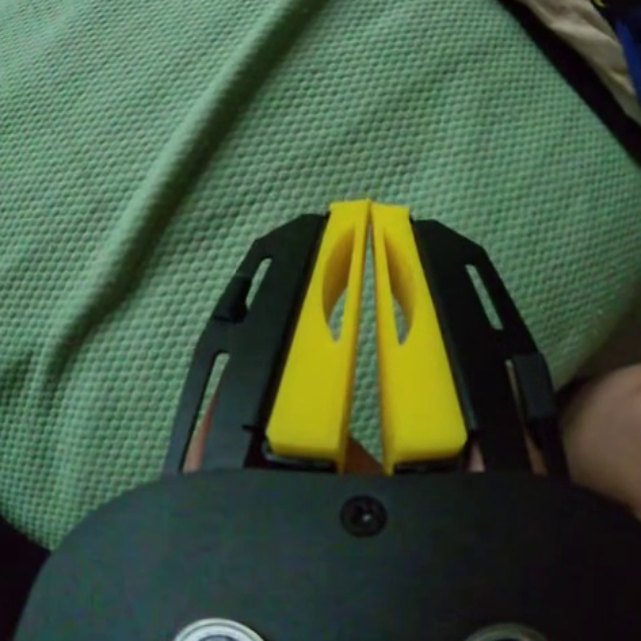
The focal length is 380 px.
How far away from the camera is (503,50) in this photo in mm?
275

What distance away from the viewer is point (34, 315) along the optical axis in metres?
0.28

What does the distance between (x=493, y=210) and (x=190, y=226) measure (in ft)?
0.81

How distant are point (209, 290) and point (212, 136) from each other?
0.12 meters

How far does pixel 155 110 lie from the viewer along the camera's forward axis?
279 mm

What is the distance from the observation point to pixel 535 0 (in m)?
0.24

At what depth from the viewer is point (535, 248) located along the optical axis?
11.10 inches

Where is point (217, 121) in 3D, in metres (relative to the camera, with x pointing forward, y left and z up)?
(0.277, 0.088, 0.157)

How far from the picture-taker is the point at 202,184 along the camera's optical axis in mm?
283

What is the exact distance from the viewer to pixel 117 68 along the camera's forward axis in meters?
0.28

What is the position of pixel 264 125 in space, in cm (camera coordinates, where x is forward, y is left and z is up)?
(28.2, 4.9, 15.6)

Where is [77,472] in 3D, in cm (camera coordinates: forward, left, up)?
(29.0, 20.9, -14.1)

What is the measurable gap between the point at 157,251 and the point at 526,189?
31.2 centimetres

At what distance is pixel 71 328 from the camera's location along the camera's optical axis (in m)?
0.28

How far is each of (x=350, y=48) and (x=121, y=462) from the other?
0.41 metres

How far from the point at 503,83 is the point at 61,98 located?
0.43m

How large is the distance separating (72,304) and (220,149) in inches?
6.94

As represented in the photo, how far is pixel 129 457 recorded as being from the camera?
0.29 metres
